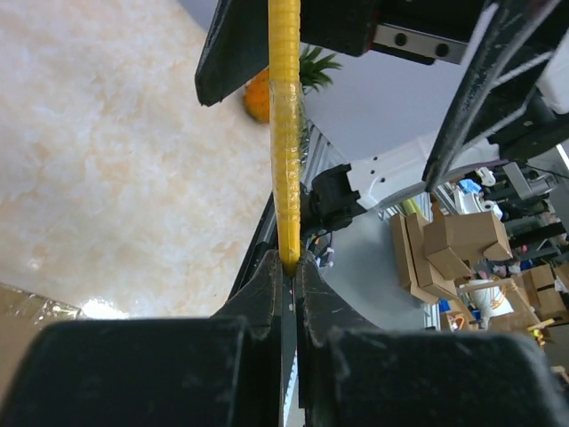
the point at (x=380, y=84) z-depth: 729 mm
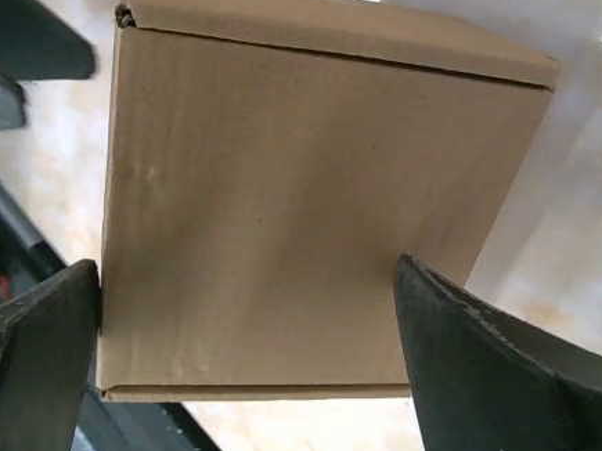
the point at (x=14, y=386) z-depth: 94 mm
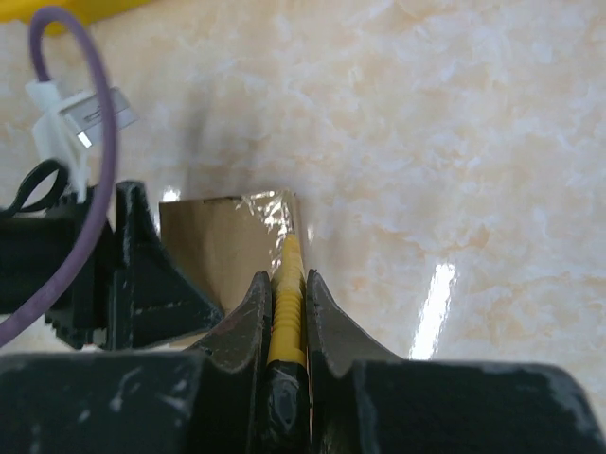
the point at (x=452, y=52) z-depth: 323 mm
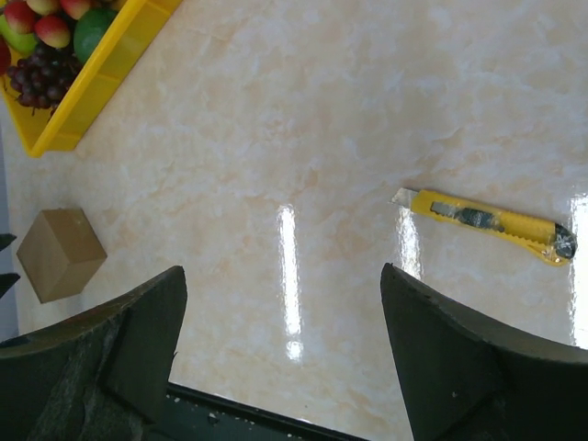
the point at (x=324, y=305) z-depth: 389 mm
